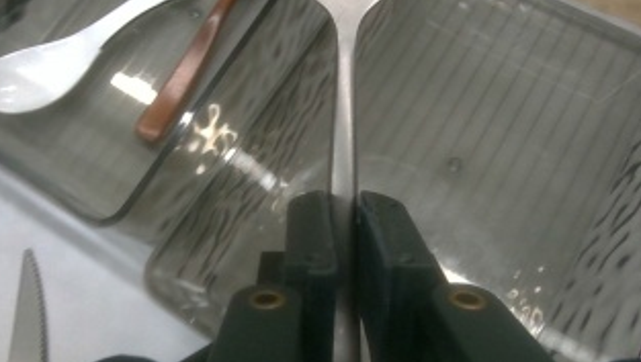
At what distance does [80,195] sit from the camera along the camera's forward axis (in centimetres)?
23.8

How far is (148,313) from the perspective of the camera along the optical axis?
21.9 cm

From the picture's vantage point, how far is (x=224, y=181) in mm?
168

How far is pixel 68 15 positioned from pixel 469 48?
24.7cm

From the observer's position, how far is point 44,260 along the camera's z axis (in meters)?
0.228

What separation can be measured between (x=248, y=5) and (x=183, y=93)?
0.234 ft

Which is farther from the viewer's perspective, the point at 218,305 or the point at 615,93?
the point at 615,93

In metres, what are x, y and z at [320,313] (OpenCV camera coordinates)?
(0.000, 0.022, 0.072)

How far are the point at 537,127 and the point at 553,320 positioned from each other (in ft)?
0.339

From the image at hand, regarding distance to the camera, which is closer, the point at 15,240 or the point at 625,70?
the point at 15,240

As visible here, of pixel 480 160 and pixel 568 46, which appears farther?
pixel 568 46

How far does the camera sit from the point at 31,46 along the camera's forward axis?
0.269 m

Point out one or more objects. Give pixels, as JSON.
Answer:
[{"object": "metal fork", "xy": [345, 105]}]

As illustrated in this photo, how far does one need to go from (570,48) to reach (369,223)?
242 millimetres

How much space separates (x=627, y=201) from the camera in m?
0.211

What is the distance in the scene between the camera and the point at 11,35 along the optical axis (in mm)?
271

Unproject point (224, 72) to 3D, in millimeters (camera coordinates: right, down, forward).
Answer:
(-38, -43, 175)

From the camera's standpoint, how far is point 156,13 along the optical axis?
0.894 feet
